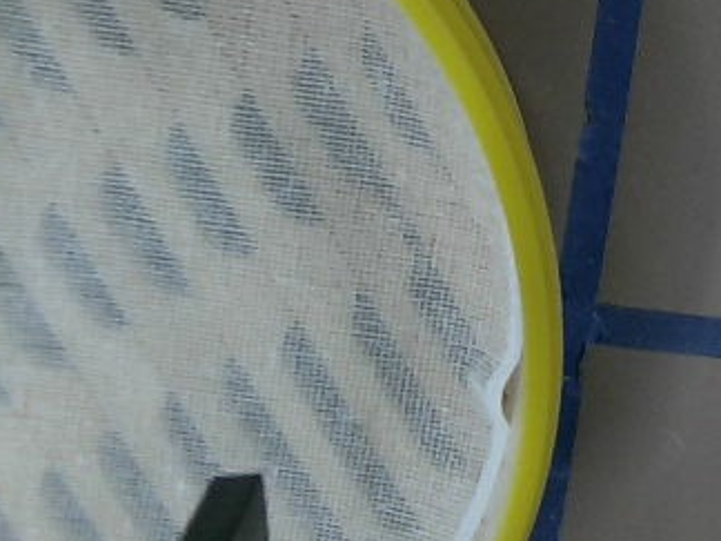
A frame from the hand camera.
> How should I move, left or right, to get my gripper in line with the steamer tray at [430, 16]? Return JSON.
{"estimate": "left"}
> Give the depth of the steamer tray at [430, 16] relative to the camera. Measure in centimeters. Return JSON.
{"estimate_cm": 18.5}
> Please tell me how far I should go up or down in the tool frame to center on the steamer tray at [430, 16]. Measure in centimeters. Return JSON. Count down as positive.
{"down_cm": -7.4}
